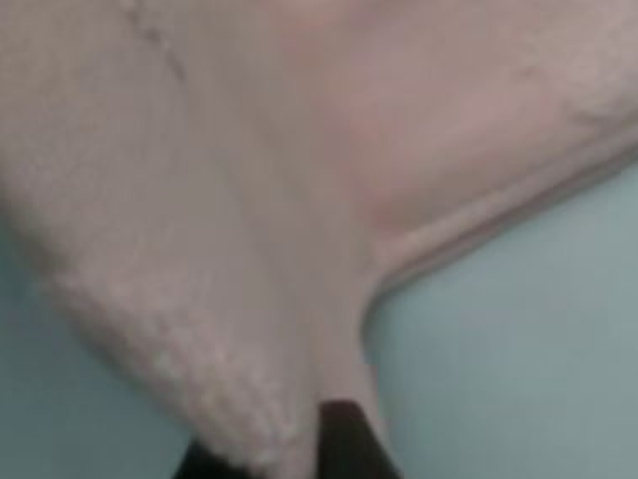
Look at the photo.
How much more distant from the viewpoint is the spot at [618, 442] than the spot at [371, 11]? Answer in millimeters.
About 31 mm.
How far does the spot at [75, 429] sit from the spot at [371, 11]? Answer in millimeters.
Best guess: 100 mm.
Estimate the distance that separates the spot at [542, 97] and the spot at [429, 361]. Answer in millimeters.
Best guess: 56 mm.
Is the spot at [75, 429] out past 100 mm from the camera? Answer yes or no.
yes
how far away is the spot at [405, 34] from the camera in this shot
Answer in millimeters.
190 mm, roughly.
